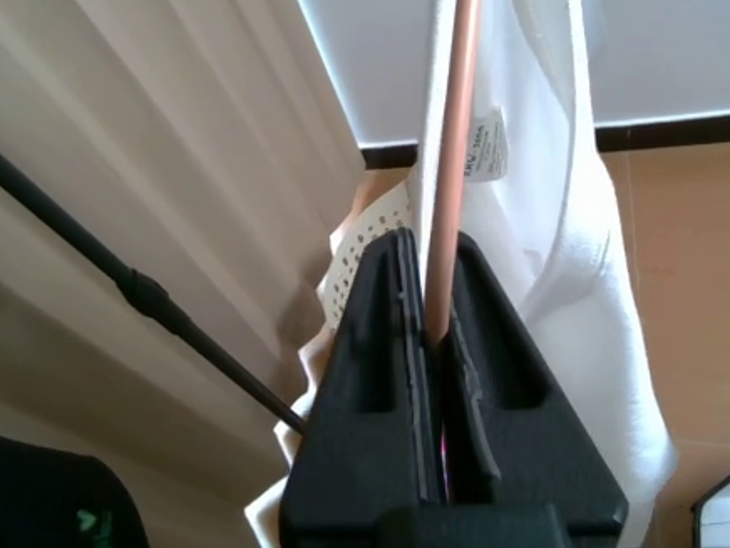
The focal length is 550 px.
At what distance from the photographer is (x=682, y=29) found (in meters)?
1.215

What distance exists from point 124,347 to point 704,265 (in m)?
1.265

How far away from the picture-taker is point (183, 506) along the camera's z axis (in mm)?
1004

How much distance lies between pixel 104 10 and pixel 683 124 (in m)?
1.402

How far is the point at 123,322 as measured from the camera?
842mm

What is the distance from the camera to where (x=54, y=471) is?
0.588 meters

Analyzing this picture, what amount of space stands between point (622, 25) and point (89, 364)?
4.301 feet

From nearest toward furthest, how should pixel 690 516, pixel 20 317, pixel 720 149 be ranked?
1. pixel 20 317
2. pixel 690 516
3. pixel 720 149

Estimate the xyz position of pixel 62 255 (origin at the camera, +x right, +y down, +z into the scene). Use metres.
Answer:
(-0.413, -0.025, 0.740)

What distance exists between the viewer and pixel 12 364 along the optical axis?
697mm

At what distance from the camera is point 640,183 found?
4.749ft

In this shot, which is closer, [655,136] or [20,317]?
[20,317]

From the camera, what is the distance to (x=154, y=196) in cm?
85.8

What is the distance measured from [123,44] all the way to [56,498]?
594 mm

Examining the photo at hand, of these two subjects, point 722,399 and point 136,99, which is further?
point 722,399

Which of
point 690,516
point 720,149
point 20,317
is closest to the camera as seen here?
point 20,317

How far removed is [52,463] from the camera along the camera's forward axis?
59.0 centimetres

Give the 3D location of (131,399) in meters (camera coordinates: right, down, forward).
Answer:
(-0.375, 0.202, 0.872)

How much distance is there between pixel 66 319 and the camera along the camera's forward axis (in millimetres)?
756

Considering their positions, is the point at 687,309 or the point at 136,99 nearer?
the point at 136,99

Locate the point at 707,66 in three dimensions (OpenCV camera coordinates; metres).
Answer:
(0.841, -0.510, 1.277)

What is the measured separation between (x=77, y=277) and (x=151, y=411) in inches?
10.78

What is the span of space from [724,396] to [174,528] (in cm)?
111.5
